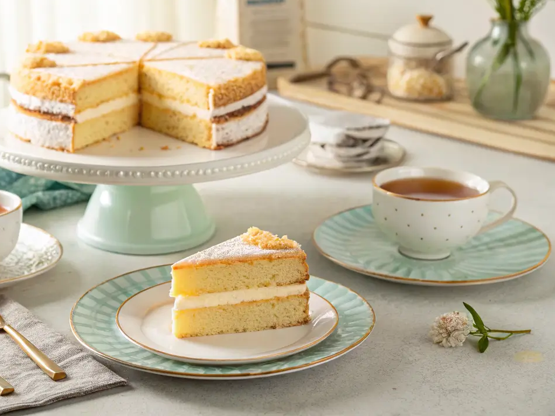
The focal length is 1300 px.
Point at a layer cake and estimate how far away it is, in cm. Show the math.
Location: (137, 90)
Edges: (10, 92), (265, 90)
Apparent span = √((265 - 10)² + (92 - 90)²) = 255 px
Real span ≈ 23.2 cm
Distance = focal length × real span / apparent span = 1300 × 23.2 / 255 = 118.3 cm
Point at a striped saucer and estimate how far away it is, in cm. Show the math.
Location: (452, 270)
Edges: (315, 245), (545, 260)
Apparent span = √((545 - 315)² + (260 - 245)²) = 230 px
Real span ≈ 19.4 cm
Distance = focal length × real span / apparent span = 1300 × 19.4 / 230 = 109.7 cm
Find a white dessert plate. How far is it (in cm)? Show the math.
Location: (217, 349)
Edges: (116, 323), (324, 338)
Apparent span = √((324 - 116)² + (338 - 323)²) = 209 px
Real span ≈ 15.4 cm
Distance = focal length × real span / apparent span = 1300 × 15.4 / 209 = 95.8 cm
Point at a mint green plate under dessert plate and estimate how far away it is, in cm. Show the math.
Location: (135, 356)
Edges: (69, 323), (366, 335)
Apparent span = √((366 - 69)² + (335 - 323)²) = 297 px
Real span ≈ 21.8 cm
Distance = focal length × real span / apparent span = 1300 × 21.8 / 297 = 95.4 cm
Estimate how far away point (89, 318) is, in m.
0.975
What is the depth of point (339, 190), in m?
1.304
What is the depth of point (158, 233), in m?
1.147
